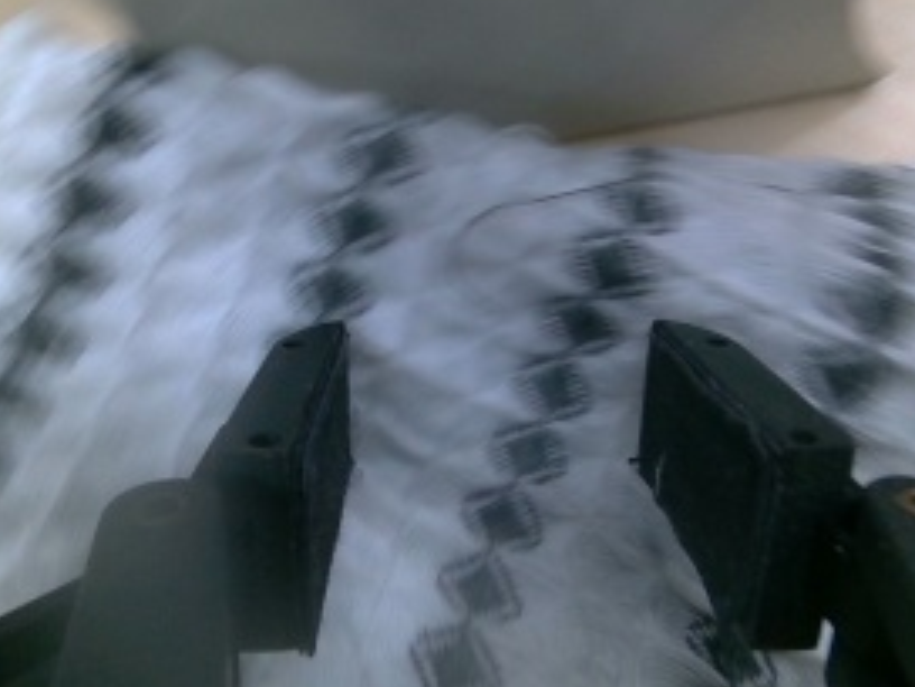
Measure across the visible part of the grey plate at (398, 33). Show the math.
Physical size ≈ 13.8 cm
Edges: (142, 33), (852, 33)
Size in pixels = 852 − 142 = 710 px
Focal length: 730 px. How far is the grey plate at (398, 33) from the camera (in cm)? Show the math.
Distance from the camera = focal length × physical size / size in pixels = 730 × 13.8 / 710 = 14.2 cm
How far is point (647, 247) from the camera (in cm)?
12.0
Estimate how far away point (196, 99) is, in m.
0.140
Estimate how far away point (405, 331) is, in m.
0.119
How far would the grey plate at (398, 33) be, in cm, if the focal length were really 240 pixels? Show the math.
Distance from the camera = focal length × physical size / size in pixels = 240 × 13.8 / 710 = 4.7 cm
